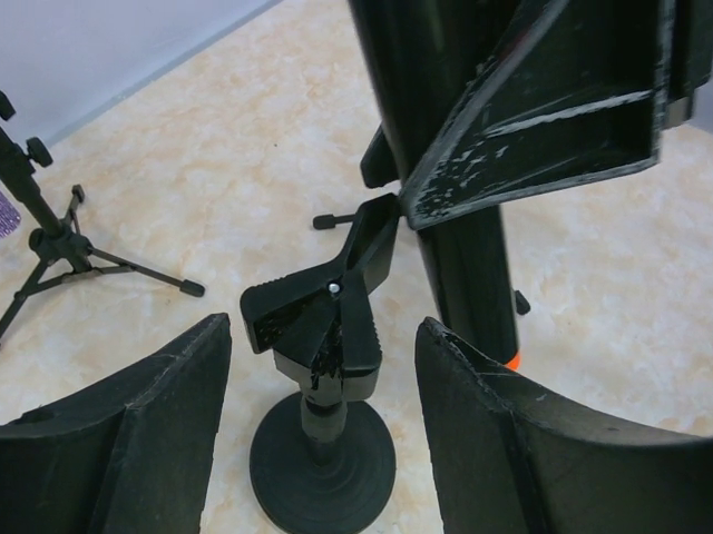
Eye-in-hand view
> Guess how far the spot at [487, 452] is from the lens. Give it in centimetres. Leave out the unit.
8.6
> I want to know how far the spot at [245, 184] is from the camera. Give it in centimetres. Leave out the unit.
51.4
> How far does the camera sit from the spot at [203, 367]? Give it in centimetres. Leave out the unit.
11.3
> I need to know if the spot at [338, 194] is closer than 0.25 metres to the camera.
No
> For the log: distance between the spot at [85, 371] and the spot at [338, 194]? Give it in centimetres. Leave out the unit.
29.6
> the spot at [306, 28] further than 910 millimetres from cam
No
